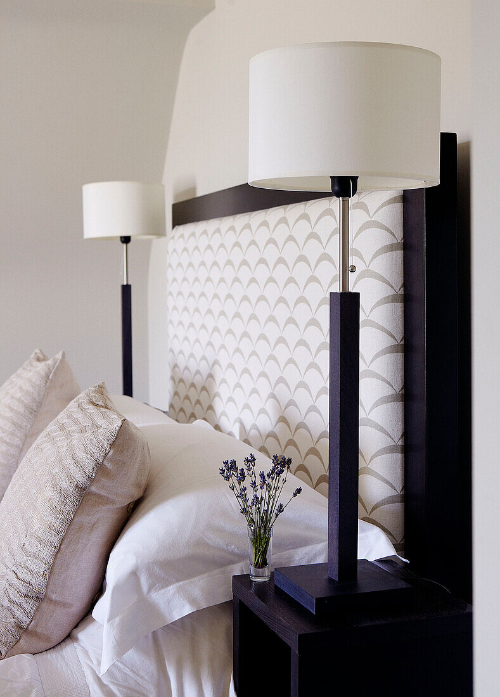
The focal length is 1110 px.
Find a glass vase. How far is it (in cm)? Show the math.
Position in the image: (260, 552)
Edges: (259, 528), (260, 580)
Size in the image = √((260 - 259)² + (580 - 528)²) = 52 px
True size ≈ 6.7 cm
Distance = focal length · true size / size in the image = 1110 · 6.7 / 52 = 143.0 cm
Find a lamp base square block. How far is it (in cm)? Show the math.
Position in the image: (341, 592)
Edges: (274, 583), (412, 590)
Size in the image = √((412 - 274)² + (590 - 583)²) = 138 px
True size ≈ 16.7 cm
Distance = focal length · true size / size in the image = 1110 · 16.7 / 138 = 134.3 cm
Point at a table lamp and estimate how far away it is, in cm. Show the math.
Position in the image: (340, 159)
Edges: (332, 606), (345, 42)
Size in the image = √((345 - 332)² + (606 - 42)²) = 564 px
True size ≈ 66.1 cm
Distance = focal length · true size / size in the image = 1110 · 66.1 / 564 = 130.1 cm
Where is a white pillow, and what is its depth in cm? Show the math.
Position in the image: (199, 538)
Edges: (92, 613), (299, 481)
Size in the image = √((299 - 92)² + (613 - 481)²) = 246 px
True size ≈ 32.1 cm
Distance = focal length · true size / size in the image = 1110 · 32.1 / 246 = 144.8 cm
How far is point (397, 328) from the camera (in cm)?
155.0
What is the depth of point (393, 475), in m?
1.560
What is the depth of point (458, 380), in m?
1.532
